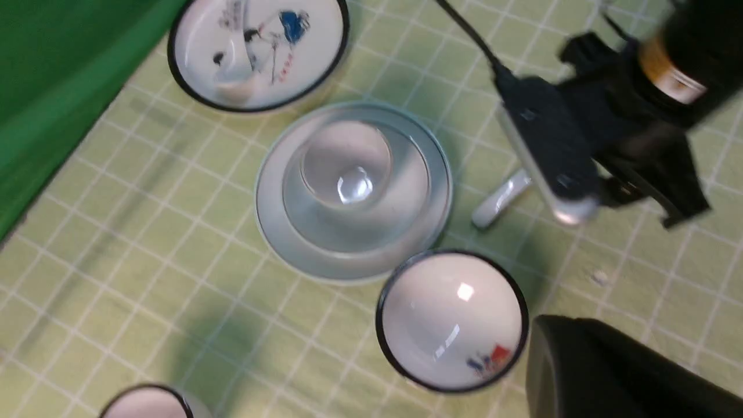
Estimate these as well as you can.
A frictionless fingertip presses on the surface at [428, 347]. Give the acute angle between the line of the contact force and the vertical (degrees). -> ~39 degrees
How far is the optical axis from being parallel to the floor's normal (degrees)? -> ~20 degrees
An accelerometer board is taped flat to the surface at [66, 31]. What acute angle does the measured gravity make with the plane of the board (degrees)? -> ~2 degrees
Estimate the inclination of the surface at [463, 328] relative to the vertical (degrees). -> ~85 degrees
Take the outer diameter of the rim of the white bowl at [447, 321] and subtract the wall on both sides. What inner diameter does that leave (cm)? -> ~9.7 centimetres
